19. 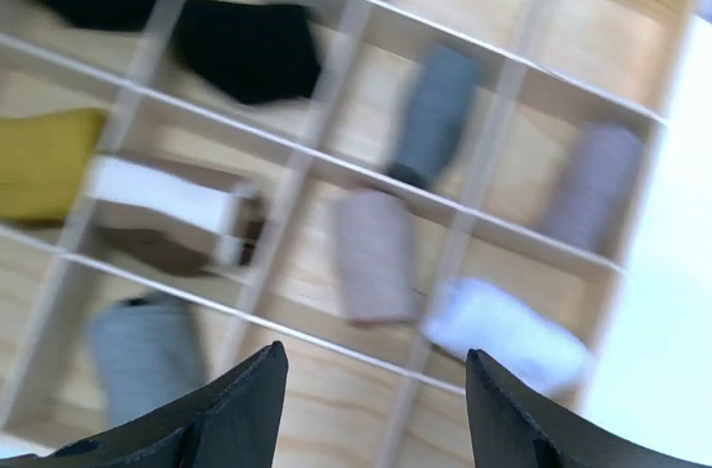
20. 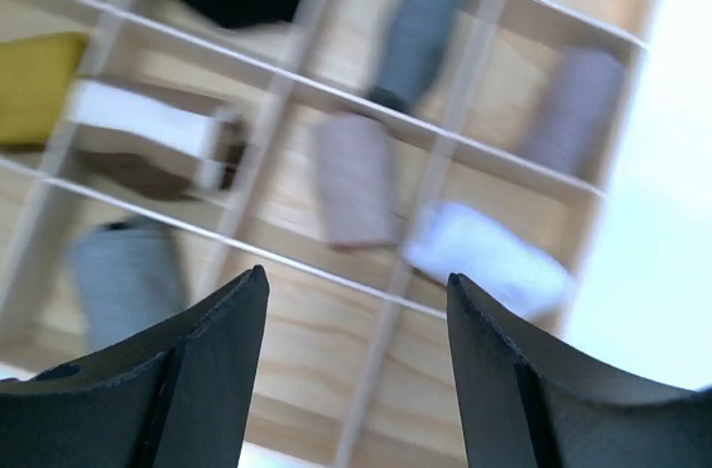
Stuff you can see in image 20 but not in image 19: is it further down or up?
down
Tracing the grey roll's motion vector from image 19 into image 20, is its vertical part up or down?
up
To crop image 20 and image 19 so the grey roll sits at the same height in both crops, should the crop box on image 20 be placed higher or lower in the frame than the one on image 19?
higher
